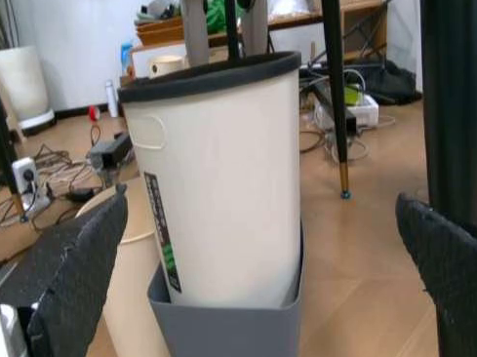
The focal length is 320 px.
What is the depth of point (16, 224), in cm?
123.9
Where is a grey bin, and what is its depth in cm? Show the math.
Position in the image: (234, 355)
Edges: (159, 324), (299, 324)
Size in pixels = 299 − 159 = 140 px
Real size ≈ 17.8 cm
Distance from the camera = focal length × real size ÷ size in pixels = 320 × 17.8 ÷ 140 = 40.7 cm
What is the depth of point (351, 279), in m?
0.74
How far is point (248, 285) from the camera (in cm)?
36.8
